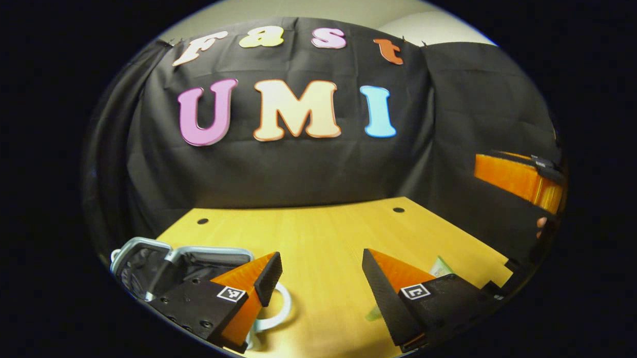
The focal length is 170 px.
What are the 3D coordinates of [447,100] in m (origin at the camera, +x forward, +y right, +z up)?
(0.534, 0.638, 0.451)

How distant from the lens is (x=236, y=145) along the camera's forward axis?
23.23 inches

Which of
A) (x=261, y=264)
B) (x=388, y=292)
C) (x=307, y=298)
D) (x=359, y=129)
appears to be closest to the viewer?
(x=388, y=292)

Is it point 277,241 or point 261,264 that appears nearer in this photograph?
point 261,264

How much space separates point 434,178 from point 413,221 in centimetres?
40.4

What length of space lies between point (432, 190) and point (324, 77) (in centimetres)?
88.0

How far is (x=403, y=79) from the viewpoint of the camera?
1.981 feet

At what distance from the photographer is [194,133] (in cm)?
52.9

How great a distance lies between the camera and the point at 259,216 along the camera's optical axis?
62.0 centimetres

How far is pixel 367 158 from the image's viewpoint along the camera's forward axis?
703mm

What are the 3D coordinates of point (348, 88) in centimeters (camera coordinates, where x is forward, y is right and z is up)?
(60.4, 12.9, 44.7)

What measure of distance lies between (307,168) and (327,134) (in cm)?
17.9

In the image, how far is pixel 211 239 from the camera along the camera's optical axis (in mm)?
431

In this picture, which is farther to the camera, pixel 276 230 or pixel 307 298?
pixel 276 230

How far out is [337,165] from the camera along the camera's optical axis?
2.264 ft

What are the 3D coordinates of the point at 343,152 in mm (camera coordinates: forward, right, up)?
(674, 103, 126)

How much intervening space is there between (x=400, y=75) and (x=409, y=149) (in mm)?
450

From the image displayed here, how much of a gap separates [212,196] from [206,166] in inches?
6.24

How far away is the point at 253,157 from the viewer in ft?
2.018

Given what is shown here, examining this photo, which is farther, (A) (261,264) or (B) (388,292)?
(A) (261,264)

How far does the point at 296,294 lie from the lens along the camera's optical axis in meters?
0.267

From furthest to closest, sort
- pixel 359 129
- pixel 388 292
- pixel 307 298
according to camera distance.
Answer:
pixel 359 129 → pixel 307 298 → pixel 388 292

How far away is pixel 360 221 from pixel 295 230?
240mm
